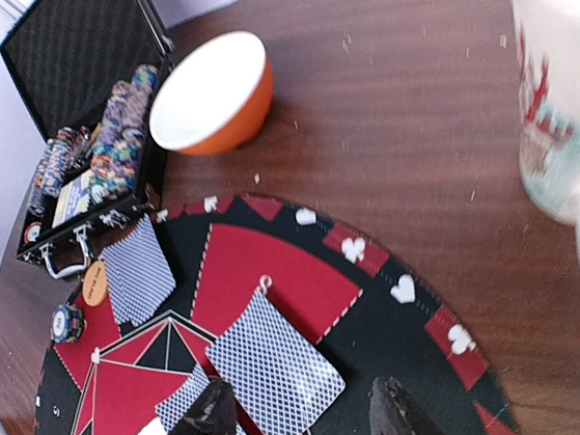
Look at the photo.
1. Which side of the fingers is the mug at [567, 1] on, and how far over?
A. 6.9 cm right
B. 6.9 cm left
A
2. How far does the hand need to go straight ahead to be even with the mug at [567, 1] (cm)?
1.5 cm
